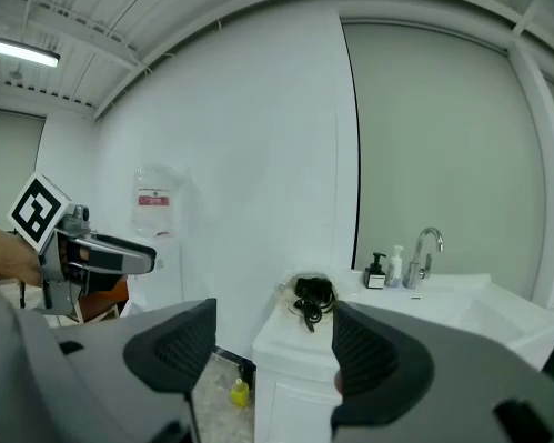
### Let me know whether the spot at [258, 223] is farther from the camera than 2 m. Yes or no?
no

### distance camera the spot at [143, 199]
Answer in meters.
roughly 0.883 m

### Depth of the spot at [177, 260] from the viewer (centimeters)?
roughly 106.2 cm

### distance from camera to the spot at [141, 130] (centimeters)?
roughly 136.8 cm

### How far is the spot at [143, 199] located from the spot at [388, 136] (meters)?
roughly 1.479 m

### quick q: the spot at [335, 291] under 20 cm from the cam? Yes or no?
no

